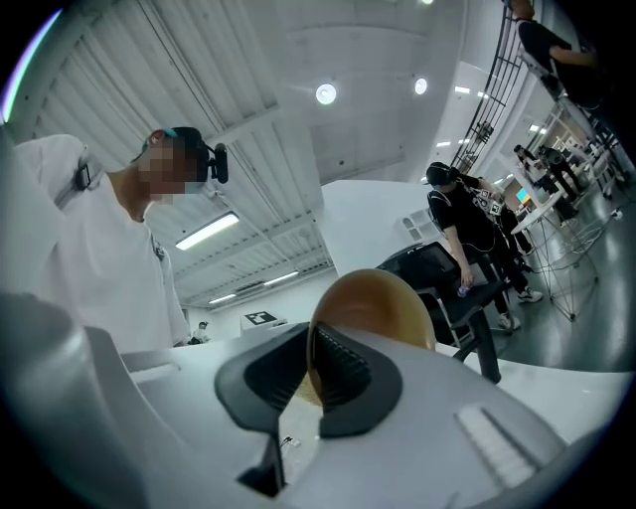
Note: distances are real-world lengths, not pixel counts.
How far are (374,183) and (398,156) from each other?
13.809 feet

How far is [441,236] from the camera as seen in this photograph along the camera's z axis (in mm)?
2438

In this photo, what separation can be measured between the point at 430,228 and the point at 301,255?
3.304 metres

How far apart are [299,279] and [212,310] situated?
11.902 feet

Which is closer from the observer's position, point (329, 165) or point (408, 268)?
point (408, 268)

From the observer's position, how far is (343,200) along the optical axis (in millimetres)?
3218

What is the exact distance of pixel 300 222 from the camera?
2.877 meters

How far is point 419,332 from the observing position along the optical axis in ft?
0.393

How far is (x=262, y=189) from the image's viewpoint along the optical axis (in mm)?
2081

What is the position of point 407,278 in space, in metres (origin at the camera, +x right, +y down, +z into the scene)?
(0.849, 0.272, 1.210)

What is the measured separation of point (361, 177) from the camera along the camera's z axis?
6186 millimetres

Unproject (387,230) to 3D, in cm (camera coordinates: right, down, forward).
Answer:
(146.2, -37.0, 280.4)

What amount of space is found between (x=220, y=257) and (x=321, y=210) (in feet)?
7.867

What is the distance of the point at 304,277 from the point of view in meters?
5.052

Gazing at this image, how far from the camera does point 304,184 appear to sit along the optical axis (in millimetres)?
1984

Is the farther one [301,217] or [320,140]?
[320,140]

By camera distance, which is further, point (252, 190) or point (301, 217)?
point (301, 217)

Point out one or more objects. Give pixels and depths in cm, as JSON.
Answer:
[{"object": "bowl", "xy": [383, 303], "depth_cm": 13.7}]
